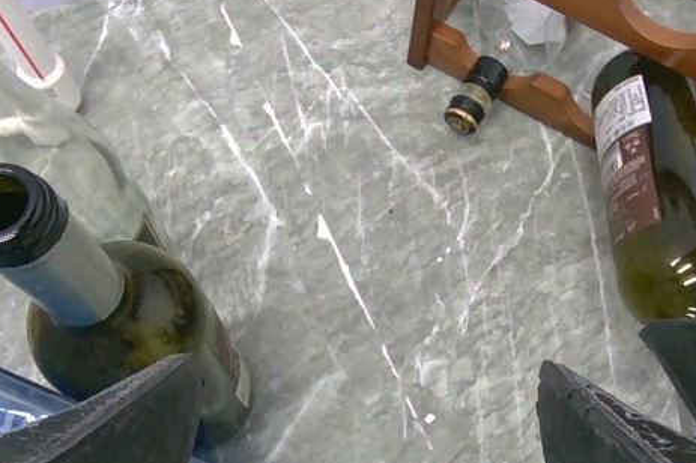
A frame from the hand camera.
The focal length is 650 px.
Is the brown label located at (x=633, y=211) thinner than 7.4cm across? yes
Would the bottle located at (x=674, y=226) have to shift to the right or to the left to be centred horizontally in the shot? left
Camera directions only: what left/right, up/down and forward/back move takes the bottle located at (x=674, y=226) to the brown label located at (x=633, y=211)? left by 1.6cm; up by 1.1cm; forward by 2.0cm
